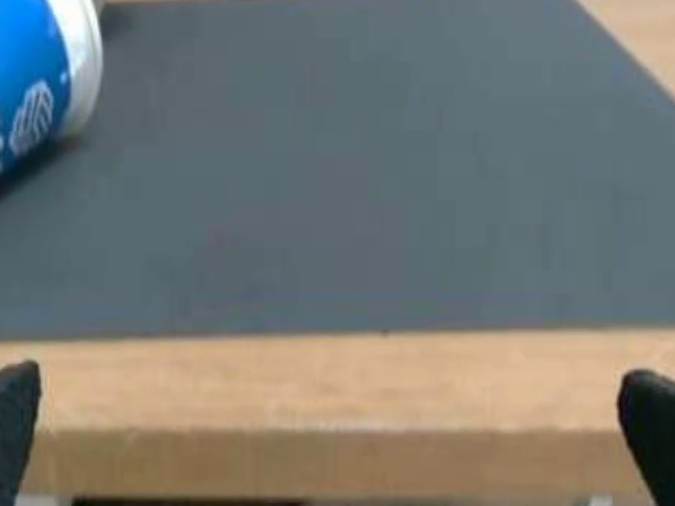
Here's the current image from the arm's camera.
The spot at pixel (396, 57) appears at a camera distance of 16.7 in.
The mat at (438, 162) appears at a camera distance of 12.3 in.
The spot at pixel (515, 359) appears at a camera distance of 8.2 in.
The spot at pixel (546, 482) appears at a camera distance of 7.5 in.
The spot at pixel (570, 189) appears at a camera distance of 11.3 in.
